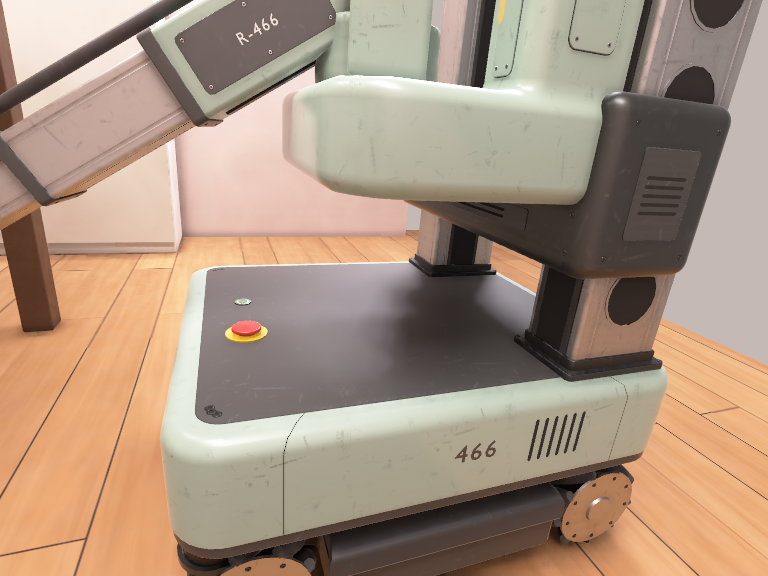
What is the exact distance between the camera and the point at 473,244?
2.602 ft

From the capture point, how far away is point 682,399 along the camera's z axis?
0.95 meters

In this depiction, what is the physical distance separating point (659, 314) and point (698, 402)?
61.9 cm

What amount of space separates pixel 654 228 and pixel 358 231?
179.8 centimetres

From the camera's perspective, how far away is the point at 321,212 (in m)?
2.06

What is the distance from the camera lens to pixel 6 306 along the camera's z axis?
3.675 ft

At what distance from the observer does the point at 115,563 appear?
0.51 meters

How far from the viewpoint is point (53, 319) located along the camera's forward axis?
1019mm

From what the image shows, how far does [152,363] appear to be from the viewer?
0.92 meters

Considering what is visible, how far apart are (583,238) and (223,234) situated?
1.80 metres

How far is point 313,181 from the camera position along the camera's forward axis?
2003 millimetres

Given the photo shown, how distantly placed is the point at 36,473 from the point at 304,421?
1.701 feet

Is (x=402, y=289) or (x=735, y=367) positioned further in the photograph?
(x=735, y=367)

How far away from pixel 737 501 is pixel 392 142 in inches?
30.80

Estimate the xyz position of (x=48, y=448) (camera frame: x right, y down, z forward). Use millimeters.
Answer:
(-515, 246, 668)

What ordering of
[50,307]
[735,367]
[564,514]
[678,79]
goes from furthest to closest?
1. [735,367]
2. [50,307]
3. [564,514]
4. [678,79]

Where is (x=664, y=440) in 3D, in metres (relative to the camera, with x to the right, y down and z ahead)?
(0.520, 0.282, 0.807)

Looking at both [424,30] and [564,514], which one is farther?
[564,514]

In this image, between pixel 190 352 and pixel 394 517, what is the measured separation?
0.27 m

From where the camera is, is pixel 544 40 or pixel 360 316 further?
pixel 360 316

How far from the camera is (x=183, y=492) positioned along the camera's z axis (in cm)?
35.0

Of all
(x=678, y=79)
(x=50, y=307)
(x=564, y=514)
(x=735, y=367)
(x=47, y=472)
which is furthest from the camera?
(x=735, y=367)

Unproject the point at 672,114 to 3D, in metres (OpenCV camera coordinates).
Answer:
(0.251, -0.151, 0.379)
